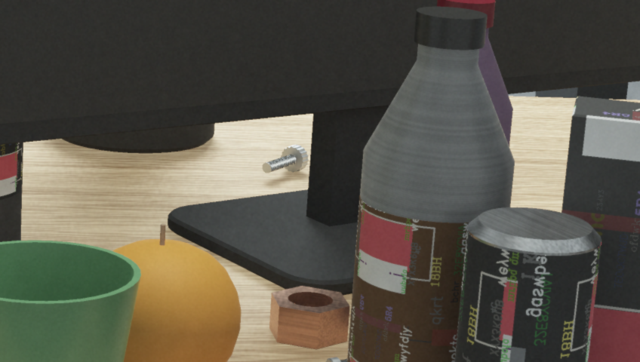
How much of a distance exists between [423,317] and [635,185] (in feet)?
0.344

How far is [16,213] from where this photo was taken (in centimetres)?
101.3

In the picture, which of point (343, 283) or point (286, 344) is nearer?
point (286, 344)

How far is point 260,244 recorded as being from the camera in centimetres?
104.7

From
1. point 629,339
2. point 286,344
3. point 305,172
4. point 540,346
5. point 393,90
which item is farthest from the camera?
point 305,172

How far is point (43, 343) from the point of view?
27.63 inches

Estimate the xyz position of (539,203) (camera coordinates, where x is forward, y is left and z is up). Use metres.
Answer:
(1.222, -0.156, -0.016)

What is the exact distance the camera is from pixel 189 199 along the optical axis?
3.837 ft

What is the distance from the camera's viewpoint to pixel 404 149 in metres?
0.716

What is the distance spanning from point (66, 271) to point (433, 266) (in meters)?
0.171

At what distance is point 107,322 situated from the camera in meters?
0.714

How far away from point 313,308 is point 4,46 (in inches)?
8.47

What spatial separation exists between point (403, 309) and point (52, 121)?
0.968ft

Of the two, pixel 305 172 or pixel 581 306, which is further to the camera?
pixel 305 172

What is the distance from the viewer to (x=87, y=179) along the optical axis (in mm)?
1200

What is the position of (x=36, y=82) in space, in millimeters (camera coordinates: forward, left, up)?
(930, 153, 53)

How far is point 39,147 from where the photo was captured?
127.8 cm
